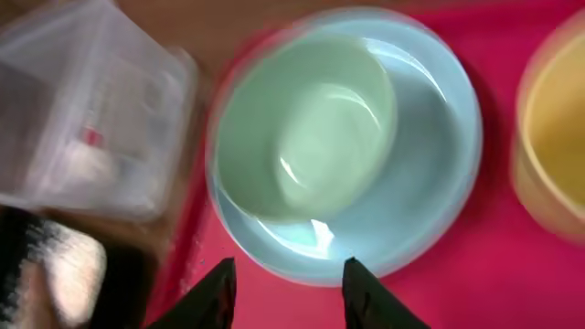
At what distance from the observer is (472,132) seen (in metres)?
0.155

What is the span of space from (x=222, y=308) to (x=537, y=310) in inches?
5.98

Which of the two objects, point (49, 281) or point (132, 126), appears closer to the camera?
point (132, 126)

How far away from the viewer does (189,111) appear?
12.27 inches

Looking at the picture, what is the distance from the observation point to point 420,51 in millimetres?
183

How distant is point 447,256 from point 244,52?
23.0cm

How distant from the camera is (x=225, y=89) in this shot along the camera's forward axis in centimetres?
28.2

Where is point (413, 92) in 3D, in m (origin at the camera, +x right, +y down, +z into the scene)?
(0.077, -0.044, 0.184)

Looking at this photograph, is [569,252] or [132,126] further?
[132,126]

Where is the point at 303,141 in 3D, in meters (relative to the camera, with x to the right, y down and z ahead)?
(0.010, -0.017, 0.222)

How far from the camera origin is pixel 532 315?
13.9 cm

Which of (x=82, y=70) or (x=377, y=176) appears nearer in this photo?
(x=377, y=176)

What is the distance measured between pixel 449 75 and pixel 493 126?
0.129 feet

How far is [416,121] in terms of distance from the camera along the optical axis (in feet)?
0.591

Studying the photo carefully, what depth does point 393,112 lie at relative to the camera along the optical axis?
0.576 ft

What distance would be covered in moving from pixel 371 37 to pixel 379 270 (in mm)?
155

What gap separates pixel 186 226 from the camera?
0.819ft

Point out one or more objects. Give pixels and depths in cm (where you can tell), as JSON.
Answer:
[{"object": "yellow cup", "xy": [558, 137]}, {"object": "mint-green bowl", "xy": [302, 128], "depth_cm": 22.5}, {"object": "pale blue plate", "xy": [439, 183], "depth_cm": 16.0}]
